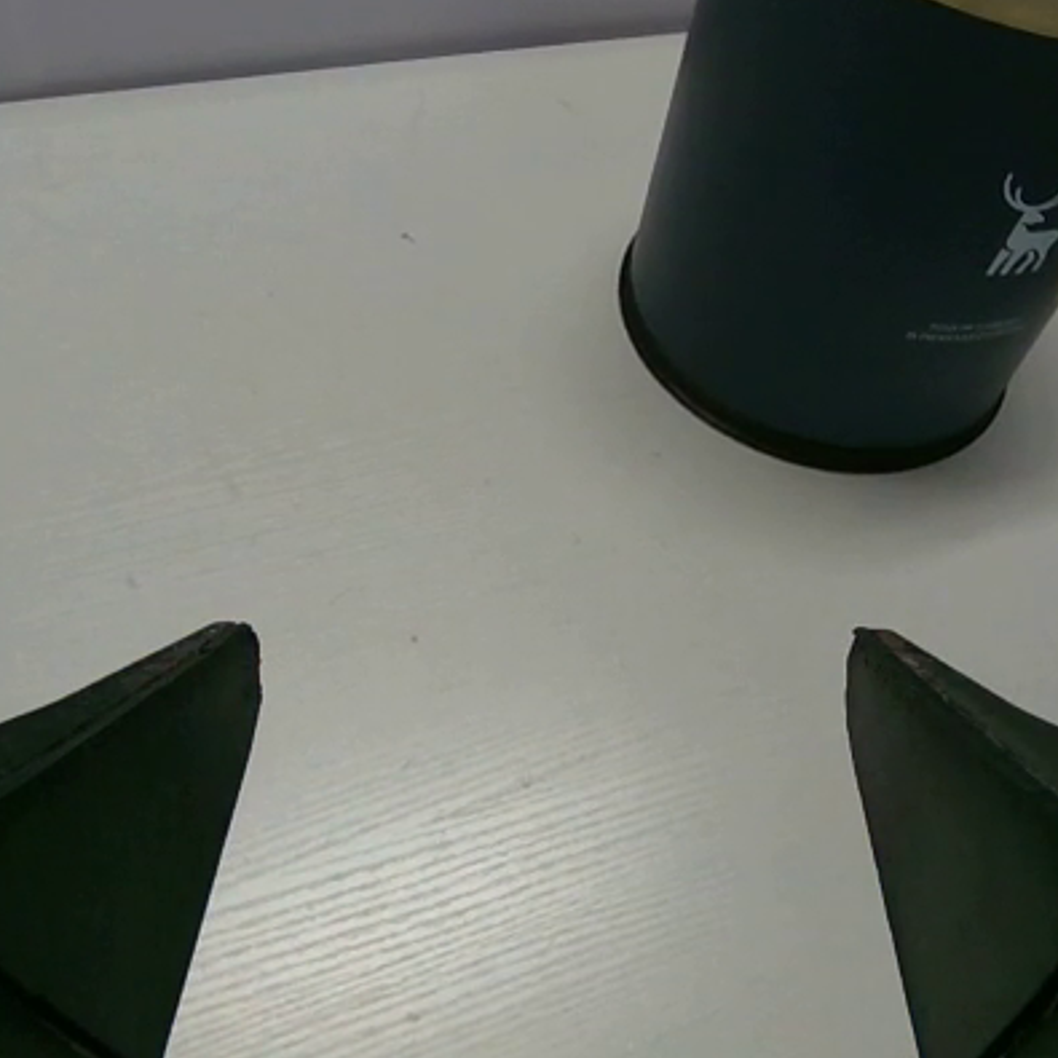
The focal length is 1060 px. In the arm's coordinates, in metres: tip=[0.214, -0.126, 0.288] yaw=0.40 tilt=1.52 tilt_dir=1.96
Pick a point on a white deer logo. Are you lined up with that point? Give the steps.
White deer logo: at (1024, 253)
Spot straight below the gripper: (430, 1041)
Error right in the image: about 0.214 m
Error up in the image: about 0.284 m
Image right, in the arm's axes = (cos(yaw), sin(yaw)) = (cos(0.40), sin(0.40)) = (0.921, 0.389)
Image up, in the arm's axes = (-sin(yaw), cos(yaw)) = (-0.389, 0.921)
Move = error right * image right + error up * image up = 0.214 * (0.921, 0.389) + 0.284 * (-0.389, 0.921) = (0.087, 0.345) m
Goal = tip + move = (0.214, -0.126) + (0.087, 0.345) = (0.301, 0.219) m
Length of the move = sqrt(0.087^2 + 0.345^2) = 0.356 m
Lined up (within 0.02 m)? 0.356 >= 0.02, so no
